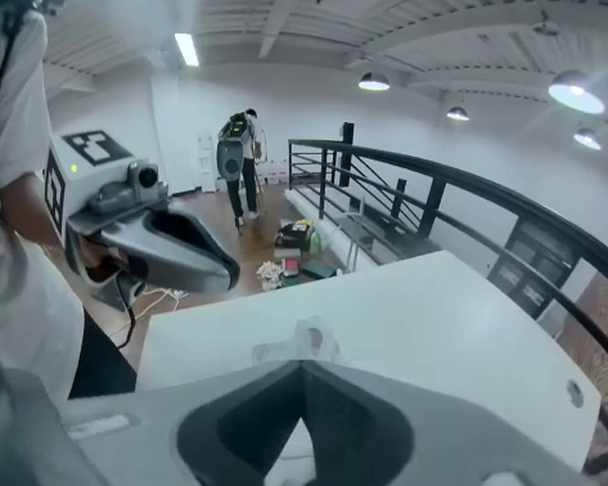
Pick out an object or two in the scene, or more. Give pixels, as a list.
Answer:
- wet wipe (286, 448)
- crumpled pack (305, 342)

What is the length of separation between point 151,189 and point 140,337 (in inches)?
60.58

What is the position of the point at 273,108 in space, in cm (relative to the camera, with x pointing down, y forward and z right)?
(-290.0, 378.3, -65.4)

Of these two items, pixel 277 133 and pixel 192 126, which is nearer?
pixel 192 126

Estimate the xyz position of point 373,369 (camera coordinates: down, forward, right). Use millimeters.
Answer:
(181, 236, 101)

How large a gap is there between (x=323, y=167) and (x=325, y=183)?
17.3 cm

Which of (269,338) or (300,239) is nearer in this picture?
(269,338)

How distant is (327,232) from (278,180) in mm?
2944

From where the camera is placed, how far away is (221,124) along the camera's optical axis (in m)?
3.587

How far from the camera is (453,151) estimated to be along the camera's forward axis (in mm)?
4804

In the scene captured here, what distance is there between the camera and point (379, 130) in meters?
4.702

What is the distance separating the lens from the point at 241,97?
3461 mm

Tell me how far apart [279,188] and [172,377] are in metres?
4.142

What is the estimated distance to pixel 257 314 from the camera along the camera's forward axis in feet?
1.076

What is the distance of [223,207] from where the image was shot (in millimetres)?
3110

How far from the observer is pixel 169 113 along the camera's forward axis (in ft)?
10.135

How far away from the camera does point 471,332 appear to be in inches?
10.90

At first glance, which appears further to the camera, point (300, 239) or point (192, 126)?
point (192, 126)
